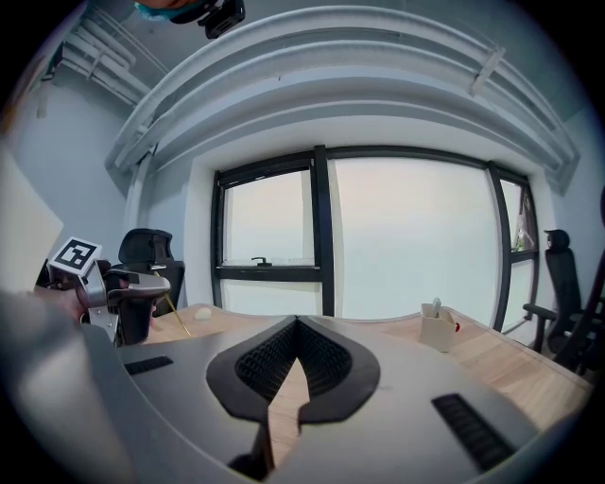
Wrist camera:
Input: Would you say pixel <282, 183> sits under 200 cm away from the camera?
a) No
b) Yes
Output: b) Yes
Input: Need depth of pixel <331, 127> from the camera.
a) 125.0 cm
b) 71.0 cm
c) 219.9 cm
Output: b) 71.0 cm
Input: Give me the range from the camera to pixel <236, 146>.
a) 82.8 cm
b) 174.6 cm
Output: a) 82.8 cm
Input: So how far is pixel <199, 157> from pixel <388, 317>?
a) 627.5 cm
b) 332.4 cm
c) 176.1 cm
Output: c) 176.1 cm
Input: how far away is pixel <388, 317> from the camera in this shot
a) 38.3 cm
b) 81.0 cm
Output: b) 81.0 cm
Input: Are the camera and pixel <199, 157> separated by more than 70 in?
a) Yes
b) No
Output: b) No
